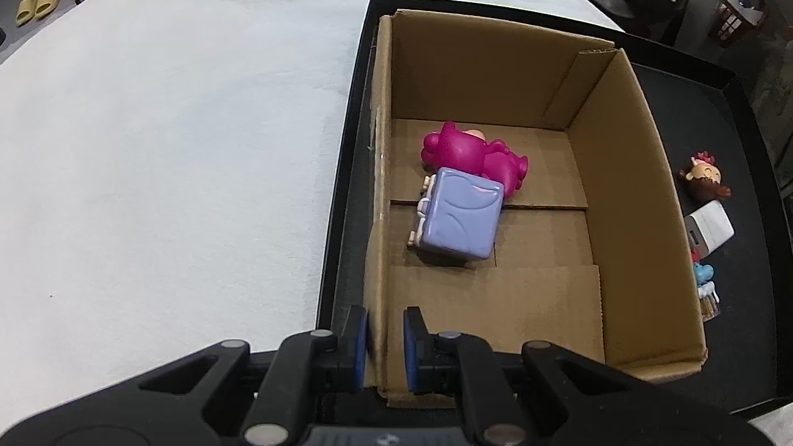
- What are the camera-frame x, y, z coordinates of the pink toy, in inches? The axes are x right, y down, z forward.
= (1.6, -1.7, 9.5)
